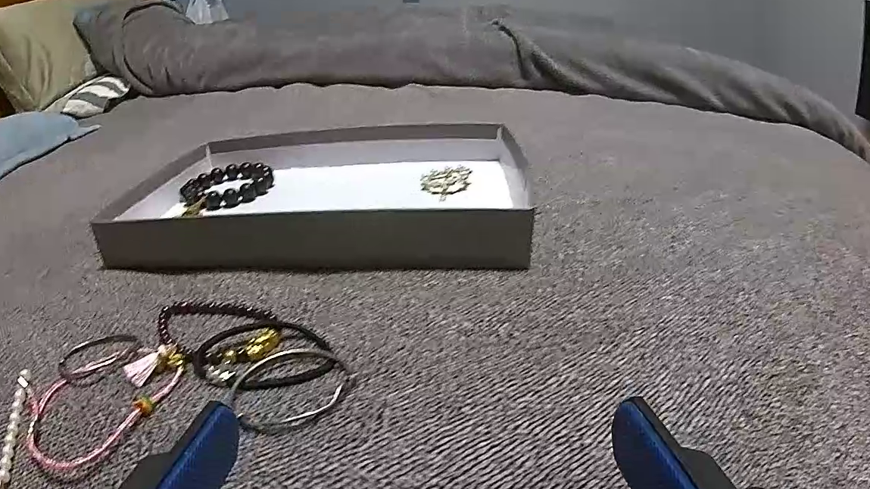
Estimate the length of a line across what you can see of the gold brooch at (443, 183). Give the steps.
Real size ≈ 4.1 cm
Opposite edges: (421, 189), (470, 177)
Apparent size = sqrt((470 - 421)^2 + (189 - 177)^2) = 50 px
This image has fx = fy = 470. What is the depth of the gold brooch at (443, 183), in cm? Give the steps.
Distance = focal length * real size / apparent size = 470 * 4.1 / 50 = 38.5 cm
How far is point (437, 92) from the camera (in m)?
0.73
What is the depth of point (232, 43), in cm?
90.8
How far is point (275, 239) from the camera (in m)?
0.26
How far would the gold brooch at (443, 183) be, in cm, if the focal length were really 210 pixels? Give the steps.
Distance = focal length * real size / apparent size = 210 * 4.1 / 50 = 17.2 cm
